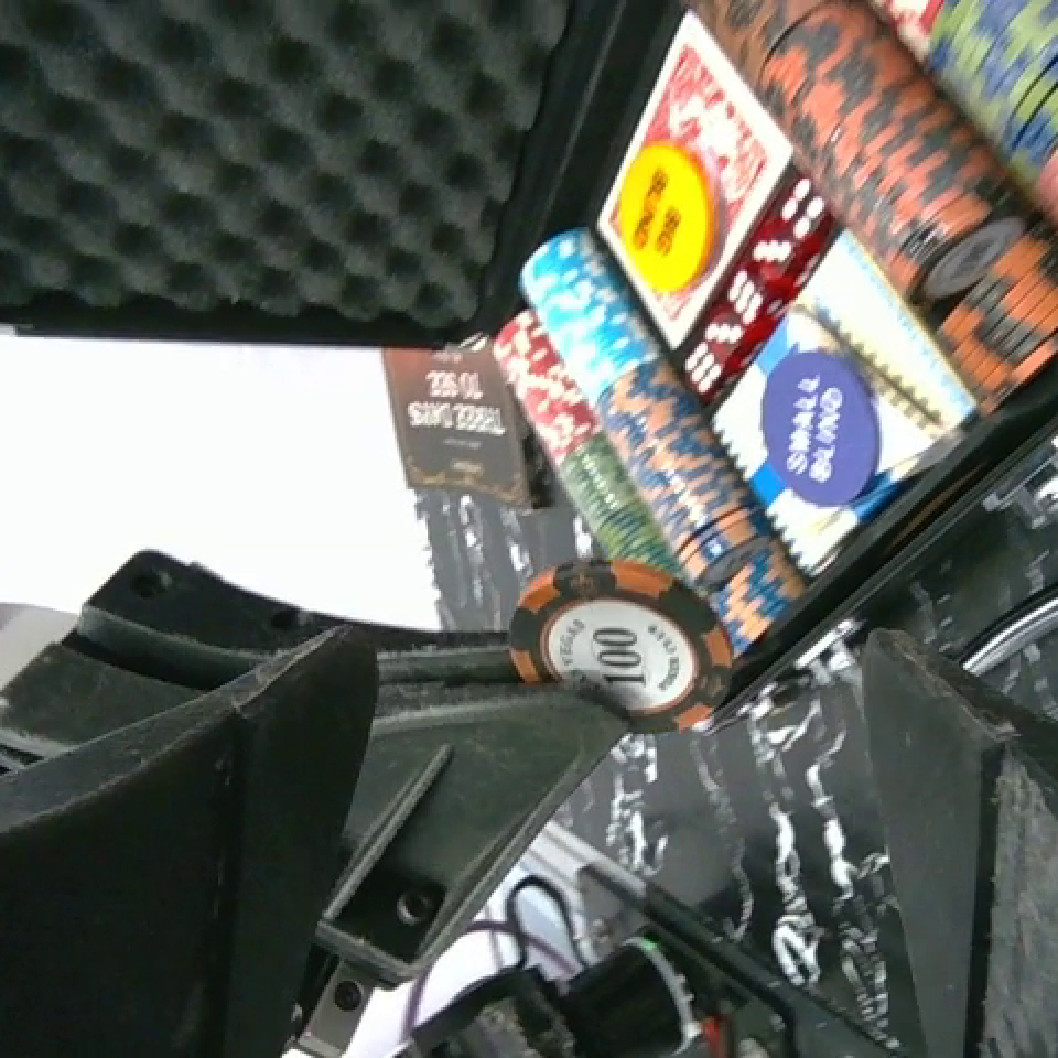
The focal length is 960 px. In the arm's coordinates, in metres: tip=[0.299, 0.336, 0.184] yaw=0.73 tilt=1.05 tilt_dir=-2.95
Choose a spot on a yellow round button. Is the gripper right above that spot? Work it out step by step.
Yellow round button: at (664, 210)
Going straight down, the gripper lands at: (721, 614)
Gap right in the picture ≈ -0.166 m
Gap up in the picture ≈ 0.048 m
Picture right, in the arm's axes = (cos(yaw), sin(yaw)) = (cos(0.73), sin(0.73)) = (0.745, 0.667)
Picture up, in the arm's axes = (-sin(yaw), cos(yaw)) = (-0.667, 0.745)
Move = gap right · picture right + gap up · picture up = -0.166 · (0.745, 0.667) + 0.048 · (-0.667, 0.745) = (-0.156, -0.075) m
Goal = tip + move = (0.299, 0.336) + (-0.156, -0.075) = (0.143, 0.261) m
Distance to move = √((-0.156)² + (-0.075)²) = 0.173 m
Lined up (within 0.02 m)? 0.173 ≥ 0.02, so no
